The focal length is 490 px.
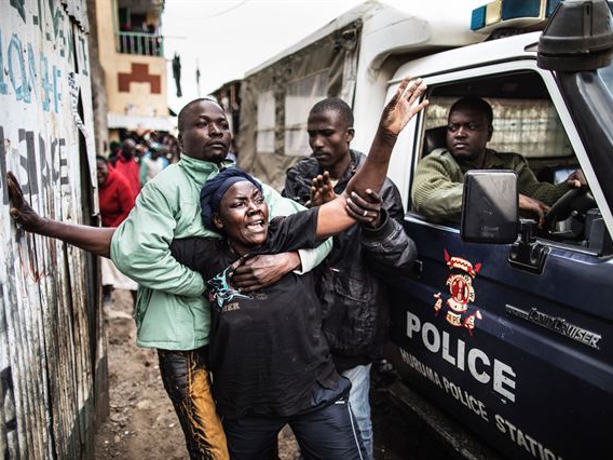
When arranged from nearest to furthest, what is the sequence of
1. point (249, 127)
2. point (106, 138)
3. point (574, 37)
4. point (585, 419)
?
point (574, 37) → point (585, 419) → point (249, 127) → point (106, 138)

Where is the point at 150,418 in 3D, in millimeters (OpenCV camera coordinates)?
(-1143, 1381, 3564)

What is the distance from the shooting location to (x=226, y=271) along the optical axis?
1878 mm

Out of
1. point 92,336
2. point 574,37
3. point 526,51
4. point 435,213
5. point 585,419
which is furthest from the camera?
point 92,336

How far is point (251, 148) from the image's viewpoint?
7486 millimetres

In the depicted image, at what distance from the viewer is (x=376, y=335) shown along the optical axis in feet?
7.48

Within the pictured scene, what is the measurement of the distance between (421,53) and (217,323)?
2.17 m

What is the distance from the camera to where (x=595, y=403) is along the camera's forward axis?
5.34 feet

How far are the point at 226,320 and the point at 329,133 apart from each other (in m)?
1.19

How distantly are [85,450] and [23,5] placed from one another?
2.29 m

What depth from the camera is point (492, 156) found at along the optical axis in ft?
9.17

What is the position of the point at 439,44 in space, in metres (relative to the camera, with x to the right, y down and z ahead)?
(0.76, -1.06, 2.78)

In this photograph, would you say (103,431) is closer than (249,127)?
Yes

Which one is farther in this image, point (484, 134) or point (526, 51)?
point (484, 134)

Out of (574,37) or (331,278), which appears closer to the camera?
(574,37)

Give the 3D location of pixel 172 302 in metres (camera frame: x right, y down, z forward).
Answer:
(-0.55, 0.30, 2.00)

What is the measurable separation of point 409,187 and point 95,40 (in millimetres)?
11168

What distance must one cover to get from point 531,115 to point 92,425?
3821 millimetres

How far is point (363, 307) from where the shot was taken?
225 centimetres

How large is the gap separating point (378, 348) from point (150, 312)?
3.46 feet

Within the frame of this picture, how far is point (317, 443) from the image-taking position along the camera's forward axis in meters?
1.95

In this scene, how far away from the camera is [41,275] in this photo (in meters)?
2.13

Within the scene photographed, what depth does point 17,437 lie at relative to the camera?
1.81 metres
